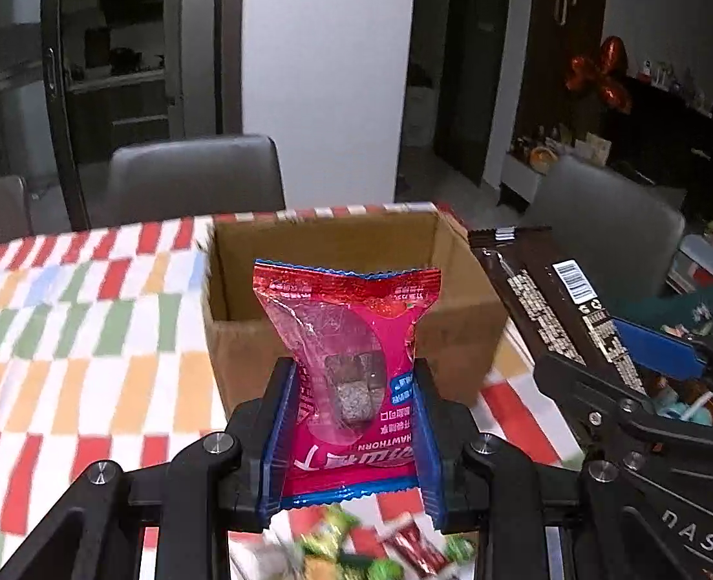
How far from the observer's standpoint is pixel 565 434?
34.9cm

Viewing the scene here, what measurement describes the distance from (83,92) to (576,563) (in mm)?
3707

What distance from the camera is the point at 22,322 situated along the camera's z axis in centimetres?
40.4

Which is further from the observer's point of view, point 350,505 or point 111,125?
point 111,125

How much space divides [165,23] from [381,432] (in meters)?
1.66

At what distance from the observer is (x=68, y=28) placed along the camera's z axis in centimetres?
217.9

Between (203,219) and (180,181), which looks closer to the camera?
(203,219)

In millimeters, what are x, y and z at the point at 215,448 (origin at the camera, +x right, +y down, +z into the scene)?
(-29, 33, 75)

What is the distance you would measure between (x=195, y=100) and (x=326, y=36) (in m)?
0.57

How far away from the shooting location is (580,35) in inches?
75.37

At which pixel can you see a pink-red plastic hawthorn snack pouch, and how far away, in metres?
(350, 366), 0.107 metres

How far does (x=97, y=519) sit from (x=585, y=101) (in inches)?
116.72

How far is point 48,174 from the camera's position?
1.30m

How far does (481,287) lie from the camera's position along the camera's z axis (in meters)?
0.34

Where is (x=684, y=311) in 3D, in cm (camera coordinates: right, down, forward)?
(57.1, 4.6, 51.7)

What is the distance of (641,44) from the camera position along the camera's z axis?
200.2 cm

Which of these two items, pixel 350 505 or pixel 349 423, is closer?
pixel 349 423

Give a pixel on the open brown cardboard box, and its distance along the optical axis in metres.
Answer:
[468, 330], 0.288 metres

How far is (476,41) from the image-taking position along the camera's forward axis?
8.367 feet
